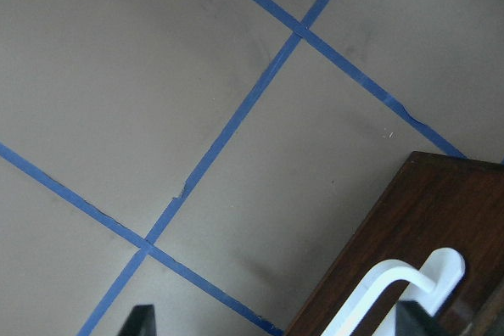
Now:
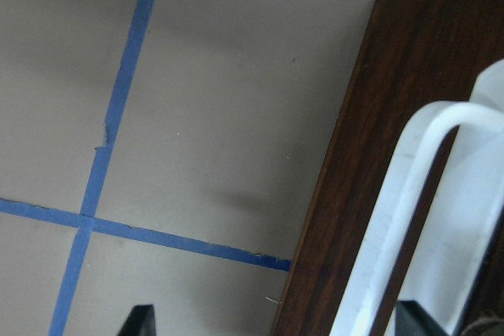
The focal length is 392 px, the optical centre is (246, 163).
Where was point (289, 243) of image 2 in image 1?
[286, 317]
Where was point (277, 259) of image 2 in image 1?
[273, 326]
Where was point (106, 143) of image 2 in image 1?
[181, 197]
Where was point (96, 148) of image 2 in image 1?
[173, 198]
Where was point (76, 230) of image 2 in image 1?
[138, 249]
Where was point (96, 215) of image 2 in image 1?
[154, 244]
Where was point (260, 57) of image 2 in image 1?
[309, 172]
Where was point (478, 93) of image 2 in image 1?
[428, 263]
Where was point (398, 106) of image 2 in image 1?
[392, 245]
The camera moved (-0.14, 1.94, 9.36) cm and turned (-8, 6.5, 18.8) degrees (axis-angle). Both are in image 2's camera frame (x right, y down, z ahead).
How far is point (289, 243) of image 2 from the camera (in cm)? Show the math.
Match in image 1: (286, 317)
Lens distortion: small
With the camera's turn undone = (286, 317) rotated by (8, -6.5, -18.8) degrees = (278, 244)
Parallax in x = 278 - 289 = -11 px
Pixels from centre = 278 - 246 = 32 px
Depth = (focal length * move right - pixels from centre * move ahead) / parallax = (392 * (-0.14) - 32 * 9.36) / (-11) = (-54.88 - 299.52) / (-11) = -354.4 / (-11) = 32.2 cm
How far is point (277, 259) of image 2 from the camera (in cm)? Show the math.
Match in image 1: (273, 326)
Lens distortion: small
With the camera's turn undone = (273, 326) rotated by (8, -6.5, -18.8) degrees = (269, 256)
Parallax in x = 269 - 277 = -8 px, too small to triangulate
Estimated depth ≈ 31.5 cm
